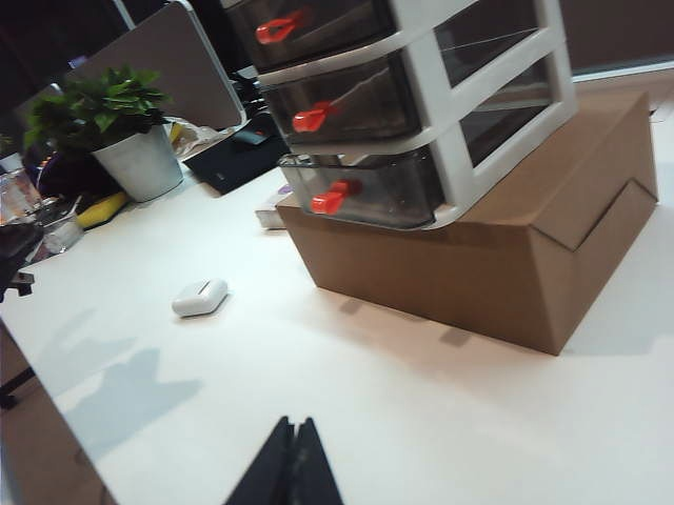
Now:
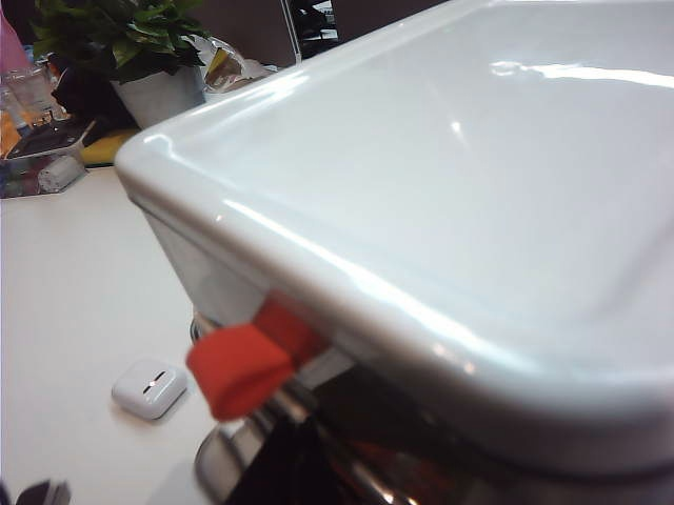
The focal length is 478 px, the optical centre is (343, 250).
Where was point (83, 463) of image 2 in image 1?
[165, 350]
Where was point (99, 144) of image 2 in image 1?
[91, 210]
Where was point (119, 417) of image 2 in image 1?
[182, 322]
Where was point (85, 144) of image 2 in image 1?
[78, 213]
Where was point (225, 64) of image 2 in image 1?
[181, 137]
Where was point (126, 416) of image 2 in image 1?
[188, 320]
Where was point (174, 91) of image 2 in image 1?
[149, 147]
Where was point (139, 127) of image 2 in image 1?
[123, 188]
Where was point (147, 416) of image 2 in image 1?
[206, 310]
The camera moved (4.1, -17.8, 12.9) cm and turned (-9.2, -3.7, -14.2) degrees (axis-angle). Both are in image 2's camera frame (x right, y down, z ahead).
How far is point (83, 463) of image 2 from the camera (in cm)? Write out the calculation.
Match in image 1: (165, 350)
Lens distortion: small
Without the rotation = (165, 350) rotated by (9.2, 3.7, 14.2) degrees = (192, 230)
Disparity in y = 230 - 463 = -233 px
Pixels from centre = 230 - 250 = -20 px
Depth = (focal length * move down - pixels from centre * move ahead) / disparity = (478 * (-17.8) - (-20) * 12.9) / (-233) = (-8508.4 - (-258)) / (-233) = -8250.4 / (-233) = 35.4 cm
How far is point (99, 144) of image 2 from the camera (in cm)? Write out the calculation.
Match in image 1: (91, 210)
Lens distortion: small
Without the rotation = (91, 210) rotated by (9.2, 3.7, 14.2) degrees = (147, 76)
Disparity in y = 76 - 144 = -68 px
Pixels from centre = 76 - 250 = -174 px
Depth = (focal length * move down - pixels from centre * move ahead) / disparity = (478 * (-17.8) - (-174) * 12.9) / (-68) = (-8508.4 - (-2244.6)) / (-68) = -6263.8 / (-68) = 92.1 cm
